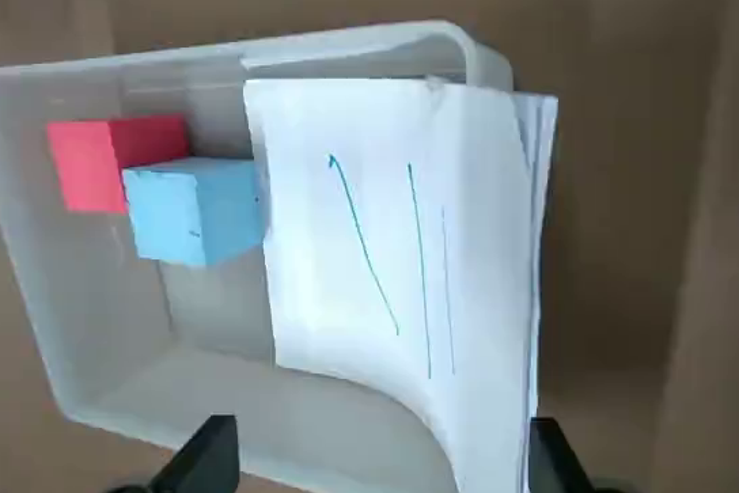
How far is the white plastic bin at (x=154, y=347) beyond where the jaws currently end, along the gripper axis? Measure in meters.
0.279 m.

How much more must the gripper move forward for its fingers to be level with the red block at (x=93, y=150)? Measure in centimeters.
19.2 cm.

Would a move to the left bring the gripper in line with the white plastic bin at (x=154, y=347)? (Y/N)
Y.

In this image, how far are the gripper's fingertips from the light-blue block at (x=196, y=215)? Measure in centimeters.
22.4 cm.

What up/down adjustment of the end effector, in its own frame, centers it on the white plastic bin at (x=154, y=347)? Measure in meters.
0.063 m down.

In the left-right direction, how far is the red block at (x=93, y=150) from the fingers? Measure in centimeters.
20.2 cm to the left.

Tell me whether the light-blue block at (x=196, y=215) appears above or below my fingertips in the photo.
Above.

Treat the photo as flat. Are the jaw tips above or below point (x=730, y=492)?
Above.

